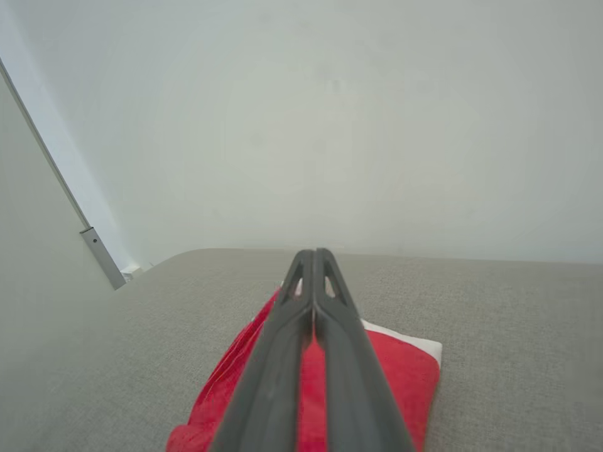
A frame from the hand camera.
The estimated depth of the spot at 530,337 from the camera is 23 cm.
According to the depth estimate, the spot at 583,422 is 16 cm from the camera.
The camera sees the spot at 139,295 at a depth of 55 cm.
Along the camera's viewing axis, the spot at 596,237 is 41 cm out.
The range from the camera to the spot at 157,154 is 86 cm.
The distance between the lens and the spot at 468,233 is 51 cm.
